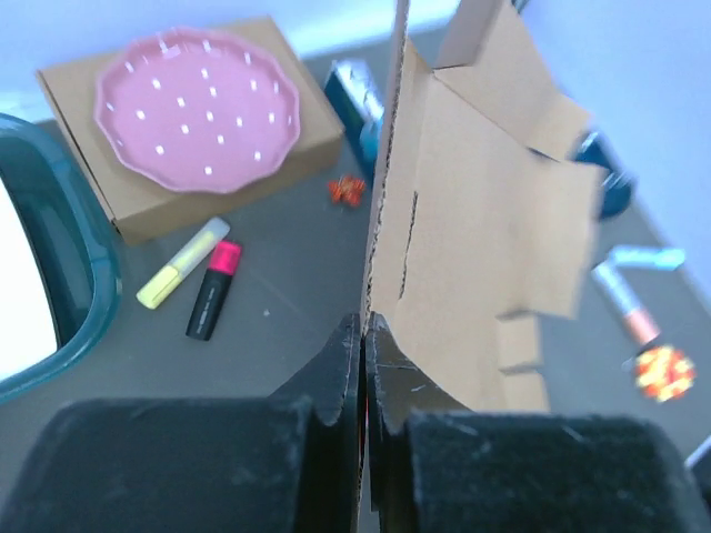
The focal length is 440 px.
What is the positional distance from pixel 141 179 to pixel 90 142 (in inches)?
2.40

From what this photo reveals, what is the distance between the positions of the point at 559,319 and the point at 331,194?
336mm

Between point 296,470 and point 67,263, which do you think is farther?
point 67,263

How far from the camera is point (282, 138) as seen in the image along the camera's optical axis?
459 millimetres

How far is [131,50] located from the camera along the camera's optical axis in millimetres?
439

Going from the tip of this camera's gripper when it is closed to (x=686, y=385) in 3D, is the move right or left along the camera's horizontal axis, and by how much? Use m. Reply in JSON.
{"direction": "right", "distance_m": 0.425}

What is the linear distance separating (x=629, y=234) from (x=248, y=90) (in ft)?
1.869

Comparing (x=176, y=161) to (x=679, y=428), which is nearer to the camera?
(x=176, y=161)

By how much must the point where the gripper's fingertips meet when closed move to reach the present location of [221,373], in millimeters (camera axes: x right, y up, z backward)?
(-143, -89, -292)

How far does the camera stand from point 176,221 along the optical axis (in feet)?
1.499

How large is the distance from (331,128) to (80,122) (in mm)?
253

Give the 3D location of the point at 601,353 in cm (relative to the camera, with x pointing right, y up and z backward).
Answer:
(31.6, -11.4, -56.6)

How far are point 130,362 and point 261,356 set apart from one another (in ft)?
0.414

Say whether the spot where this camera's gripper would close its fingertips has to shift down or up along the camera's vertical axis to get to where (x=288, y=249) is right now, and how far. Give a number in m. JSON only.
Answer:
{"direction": "up", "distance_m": 0.040}

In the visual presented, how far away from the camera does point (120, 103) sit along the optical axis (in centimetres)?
42.6

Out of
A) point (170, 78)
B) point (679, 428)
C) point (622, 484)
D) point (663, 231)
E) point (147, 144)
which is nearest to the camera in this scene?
point (622, 484)

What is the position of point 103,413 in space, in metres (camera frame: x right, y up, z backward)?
(-0.020, -0.011, -0.034)

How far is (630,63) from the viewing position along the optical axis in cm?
65.7

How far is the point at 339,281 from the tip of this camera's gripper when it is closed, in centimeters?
35.6

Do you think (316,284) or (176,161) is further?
(316,284)

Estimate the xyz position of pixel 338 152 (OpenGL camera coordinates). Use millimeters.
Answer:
(-28, 140, -530)

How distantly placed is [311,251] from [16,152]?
0.298 metres

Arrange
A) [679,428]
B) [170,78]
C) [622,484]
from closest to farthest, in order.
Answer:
[622,484], [170,78], [679,428]

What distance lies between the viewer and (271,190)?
511 millimetres

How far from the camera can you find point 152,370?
42.5 centimetres

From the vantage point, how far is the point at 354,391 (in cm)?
8.4

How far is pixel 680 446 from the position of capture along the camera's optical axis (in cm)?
55.2
